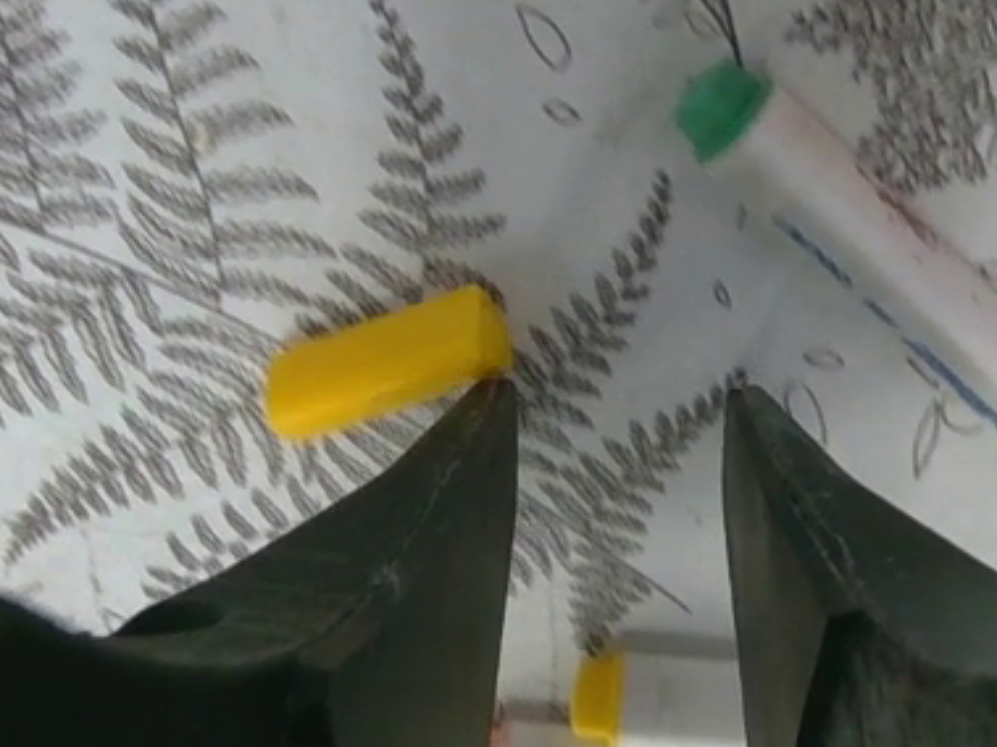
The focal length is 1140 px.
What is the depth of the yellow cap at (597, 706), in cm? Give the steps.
True span ~ 1.2 cm
Edges: (597, 656), (597, 743)
Apparent span = 743 - 656 = 87 px
Distance = focal length * true span / apparent span = 1140 * 1.2 / 87 = 15.7 cm
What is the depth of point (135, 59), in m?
0.141
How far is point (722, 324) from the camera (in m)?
0.149
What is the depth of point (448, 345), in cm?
14.5
